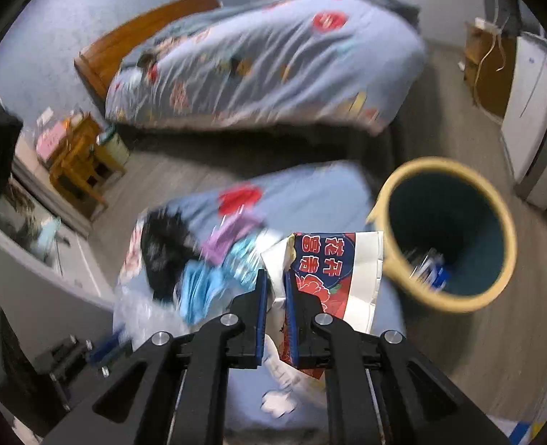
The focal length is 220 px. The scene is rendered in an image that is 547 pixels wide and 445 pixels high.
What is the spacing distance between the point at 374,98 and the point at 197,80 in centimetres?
61.9

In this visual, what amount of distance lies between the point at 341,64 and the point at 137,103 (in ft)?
3.869

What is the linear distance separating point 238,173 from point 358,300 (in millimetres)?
767

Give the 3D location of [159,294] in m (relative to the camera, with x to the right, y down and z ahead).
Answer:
(-0.171, 0.107, 0.289)

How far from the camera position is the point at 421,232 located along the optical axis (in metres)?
0.419

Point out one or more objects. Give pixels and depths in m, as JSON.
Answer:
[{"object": "paper bag", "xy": [336, 269], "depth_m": 0.124}, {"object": "bin", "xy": [394, 204], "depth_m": 0.335}]

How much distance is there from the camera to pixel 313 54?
353mm

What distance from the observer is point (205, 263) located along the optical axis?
290 mm

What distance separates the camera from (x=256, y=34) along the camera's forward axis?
1.375ft

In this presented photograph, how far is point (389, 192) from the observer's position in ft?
0.990

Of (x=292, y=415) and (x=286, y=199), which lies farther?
(x=286, y=199)

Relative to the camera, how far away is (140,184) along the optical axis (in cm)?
104.5

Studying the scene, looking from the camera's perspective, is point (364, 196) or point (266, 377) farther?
point (364, 196)

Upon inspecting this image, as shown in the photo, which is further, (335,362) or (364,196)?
(364,196)

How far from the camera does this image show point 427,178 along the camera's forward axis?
32.2cm

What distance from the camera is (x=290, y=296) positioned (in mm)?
93

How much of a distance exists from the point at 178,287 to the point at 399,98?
45.7 centimetres

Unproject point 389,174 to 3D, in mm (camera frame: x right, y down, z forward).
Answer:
(295, -122, 499)
